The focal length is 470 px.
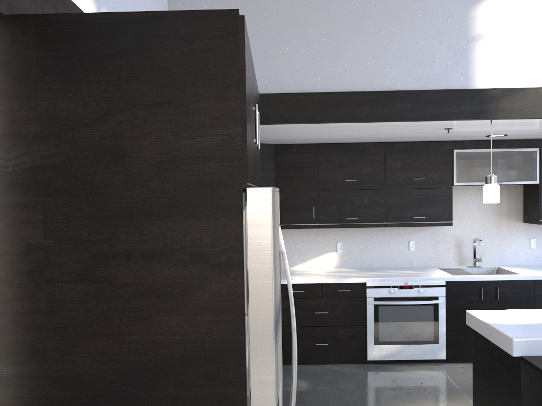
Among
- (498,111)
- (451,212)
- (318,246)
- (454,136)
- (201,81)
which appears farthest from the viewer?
(318,246)

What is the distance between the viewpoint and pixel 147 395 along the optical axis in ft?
3.74

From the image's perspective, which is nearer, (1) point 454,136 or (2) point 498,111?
(2) point 498,111

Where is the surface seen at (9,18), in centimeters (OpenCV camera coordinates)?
(-62, -45, 111)

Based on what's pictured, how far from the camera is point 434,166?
16.4 feet

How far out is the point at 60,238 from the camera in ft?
3.71

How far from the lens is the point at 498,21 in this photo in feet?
9.79

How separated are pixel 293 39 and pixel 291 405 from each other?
2.28m

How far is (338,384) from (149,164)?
3.71 metres

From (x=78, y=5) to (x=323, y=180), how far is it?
3622 mm

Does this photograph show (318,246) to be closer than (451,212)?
No

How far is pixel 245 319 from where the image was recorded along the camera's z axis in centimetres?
113

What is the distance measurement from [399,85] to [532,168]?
280cm

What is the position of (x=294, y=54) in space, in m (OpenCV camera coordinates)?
(0.15, -1.00, 3.01)

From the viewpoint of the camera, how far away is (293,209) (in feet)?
16.5

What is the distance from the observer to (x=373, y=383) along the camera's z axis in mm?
4289

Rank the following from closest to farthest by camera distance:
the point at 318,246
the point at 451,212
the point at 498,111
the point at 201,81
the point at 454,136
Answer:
the point at 201,81 → the point at 498,111 → the point at 454,136 → the point at 451,212 → the point at 318,246

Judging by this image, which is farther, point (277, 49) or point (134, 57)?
point (277, 49)

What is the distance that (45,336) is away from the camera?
114cm

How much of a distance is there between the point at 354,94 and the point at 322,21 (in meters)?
0.52

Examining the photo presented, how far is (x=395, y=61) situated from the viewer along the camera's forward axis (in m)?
3.00

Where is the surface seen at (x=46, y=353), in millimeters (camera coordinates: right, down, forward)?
(-546, 349, 1140)

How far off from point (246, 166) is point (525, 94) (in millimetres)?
2571
